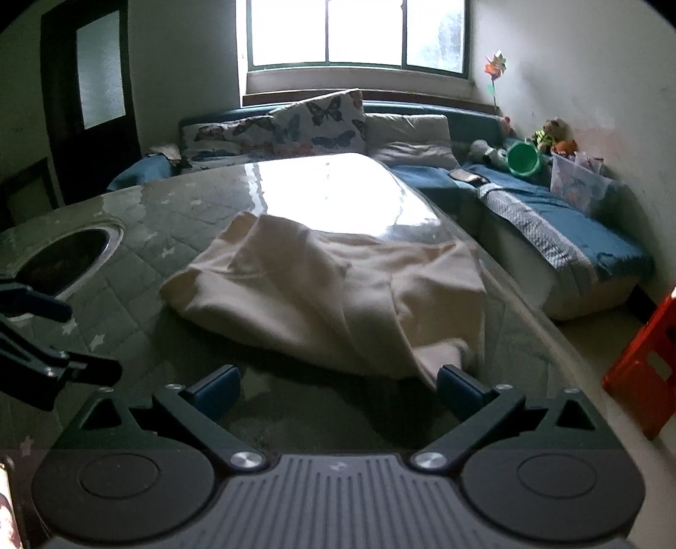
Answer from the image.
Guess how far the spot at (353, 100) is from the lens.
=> 1.68 m, roughly.
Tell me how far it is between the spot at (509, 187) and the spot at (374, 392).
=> Straight line: 1.69 m.
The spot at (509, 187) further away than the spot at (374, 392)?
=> yes
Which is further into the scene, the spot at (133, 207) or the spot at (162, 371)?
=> the spot at (133, 207)
